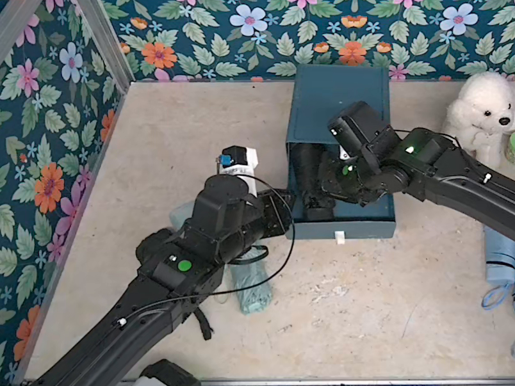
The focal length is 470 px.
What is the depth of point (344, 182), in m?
0.70
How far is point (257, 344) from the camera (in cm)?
82.8
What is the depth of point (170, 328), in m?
0.53
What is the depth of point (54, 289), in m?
0.91
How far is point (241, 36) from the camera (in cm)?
115.0
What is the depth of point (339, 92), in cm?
89.9
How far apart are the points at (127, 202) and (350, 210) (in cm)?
50.5
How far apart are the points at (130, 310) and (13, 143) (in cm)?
52.0
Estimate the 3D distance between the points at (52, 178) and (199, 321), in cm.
43.3
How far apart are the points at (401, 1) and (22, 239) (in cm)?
91.6
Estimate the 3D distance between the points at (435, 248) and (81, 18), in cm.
92.2
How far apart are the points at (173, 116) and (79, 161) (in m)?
0.23
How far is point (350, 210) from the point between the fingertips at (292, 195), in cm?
11.2
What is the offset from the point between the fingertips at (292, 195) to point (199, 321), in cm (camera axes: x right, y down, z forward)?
-16.8, 23.1, 4.3
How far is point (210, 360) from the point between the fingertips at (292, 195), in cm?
32.6
